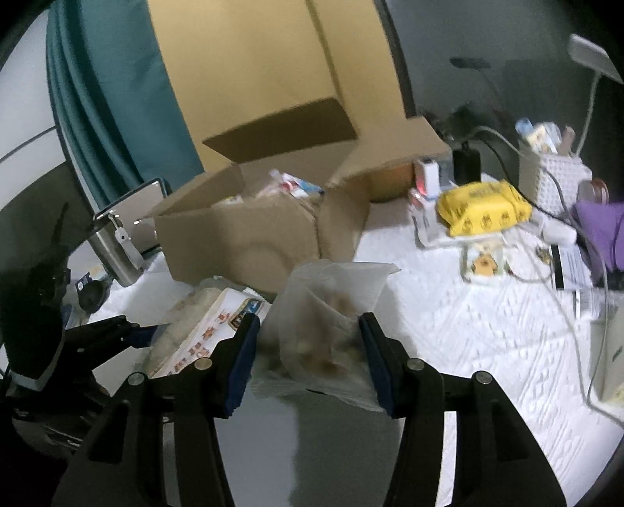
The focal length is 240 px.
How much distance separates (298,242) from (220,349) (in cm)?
14.9

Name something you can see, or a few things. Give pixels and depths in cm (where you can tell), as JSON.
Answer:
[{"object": "yellow pack", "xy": [484, 210], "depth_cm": 23.0}, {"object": "white woven basket", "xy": [550, 185]}]

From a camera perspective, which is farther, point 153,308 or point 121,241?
point 121,241

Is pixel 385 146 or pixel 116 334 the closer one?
pixel 116 334

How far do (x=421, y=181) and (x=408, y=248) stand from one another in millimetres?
128

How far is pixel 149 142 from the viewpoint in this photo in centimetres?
45.7

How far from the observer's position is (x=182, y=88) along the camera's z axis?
354mm

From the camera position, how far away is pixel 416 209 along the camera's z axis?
0.36m

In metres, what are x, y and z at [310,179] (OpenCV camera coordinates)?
(0.005, -0.143, 0.440)

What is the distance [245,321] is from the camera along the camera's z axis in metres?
0.10

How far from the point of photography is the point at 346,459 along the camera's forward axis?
0.13m

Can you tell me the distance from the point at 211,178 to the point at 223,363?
1.377ft

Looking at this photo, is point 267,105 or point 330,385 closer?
point 330,385

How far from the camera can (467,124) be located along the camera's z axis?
480 millimetres

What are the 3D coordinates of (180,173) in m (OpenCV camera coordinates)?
(-0.326, -0.210, 0.529)

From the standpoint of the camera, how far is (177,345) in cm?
15.3

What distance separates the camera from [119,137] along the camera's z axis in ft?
1.44

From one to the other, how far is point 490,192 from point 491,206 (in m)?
0.03
